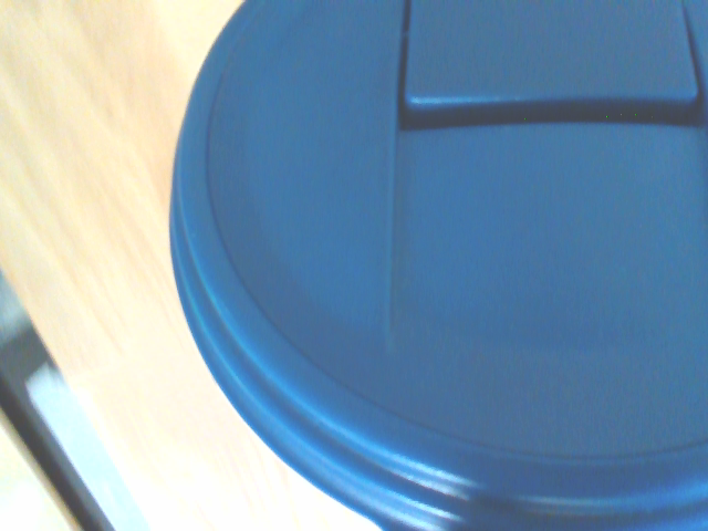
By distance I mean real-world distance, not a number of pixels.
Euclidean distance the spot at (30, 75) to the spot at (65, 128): 3.2 centimeters
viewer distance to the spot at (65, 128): 37.0 centimeters
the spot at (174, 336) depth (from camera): 41.0 centimeters
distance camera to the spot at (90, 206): 38.4 centimeters
